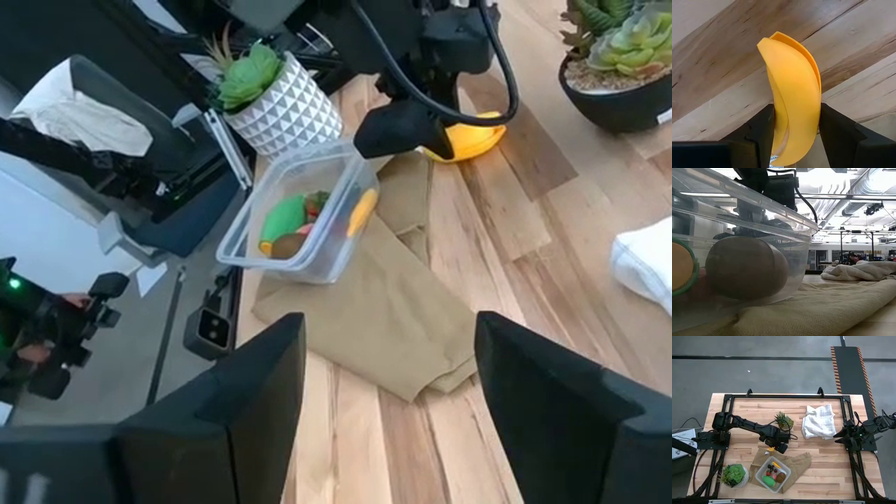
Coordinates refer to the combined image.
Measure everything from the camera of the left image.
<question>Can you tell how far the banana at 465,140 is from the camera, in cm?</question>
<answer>Somewhere near 45.5 cm.</answer>
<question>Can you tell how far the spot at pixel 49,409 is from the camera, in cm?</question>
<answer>Somewhere near 278.7 cm.</answer>
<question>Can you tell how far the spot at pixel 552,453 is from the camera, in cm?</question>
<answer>Somewhere near 7.2 cm.</answer>
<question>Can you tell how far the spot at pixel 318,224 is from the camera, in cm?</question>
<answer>Somewhere near 43.2 cm.</answer>
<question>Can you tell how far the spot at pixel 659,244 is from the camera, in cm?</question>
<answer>Somewhere near 25.9 cm.</answer>
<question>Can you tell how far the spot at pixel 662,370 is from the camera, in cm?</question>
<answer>Somewhere near 25.7 cm.</answer>
